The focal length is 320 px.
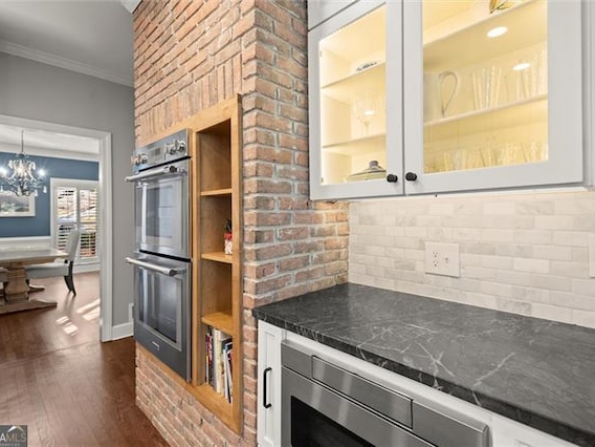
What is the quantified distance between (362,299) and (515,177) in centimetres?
76

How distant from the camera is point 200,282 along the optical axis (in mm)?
1594

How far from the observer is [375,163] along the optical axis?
1326 millimetres

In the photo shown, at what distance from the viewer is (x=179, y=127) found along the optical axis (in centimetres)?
170

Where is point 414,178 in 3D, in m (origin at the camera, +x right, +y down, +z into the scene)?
(0.41, -0.16, 1.11)

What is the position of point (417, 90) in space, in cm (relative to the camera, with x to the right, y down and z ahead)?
(41, -46, 110)

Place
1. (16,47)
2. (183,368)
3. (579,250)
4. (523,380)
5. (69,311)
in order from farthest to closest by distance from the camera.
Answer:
(69,311), (16,47), (183,368), (579,250), (523,380)

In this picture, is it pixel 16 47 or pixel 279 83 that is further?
pixel 16 47

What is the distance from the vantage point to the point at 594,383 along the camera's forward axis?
2.40ft

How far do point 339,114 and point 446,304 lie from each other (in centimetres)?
96

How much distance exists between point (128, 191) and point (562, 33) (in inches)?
147

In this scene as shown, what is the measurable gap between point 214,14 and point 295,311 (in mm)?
1420

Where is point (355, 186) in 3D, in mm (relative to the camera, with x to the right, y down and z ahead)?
(240, -154, 1316)

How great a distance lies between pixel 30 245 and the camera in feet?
23.0

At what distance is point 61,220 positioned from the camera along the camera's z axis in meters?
7.48

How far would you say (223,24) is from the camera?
1.46m

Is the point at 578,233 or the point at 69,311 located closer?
the point at 578,233

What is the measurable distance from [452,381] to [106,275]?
11.7ft

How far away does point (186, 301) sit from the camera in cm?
161

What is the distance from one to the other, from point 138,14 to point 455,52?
7.12ft

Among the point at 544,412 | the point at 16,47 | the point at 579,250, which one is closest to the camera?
the point at 544,412

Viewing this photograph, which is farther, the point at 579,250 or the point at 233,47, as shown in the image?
the point at 233,47

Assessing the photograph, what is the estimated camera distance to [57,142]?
6.20m
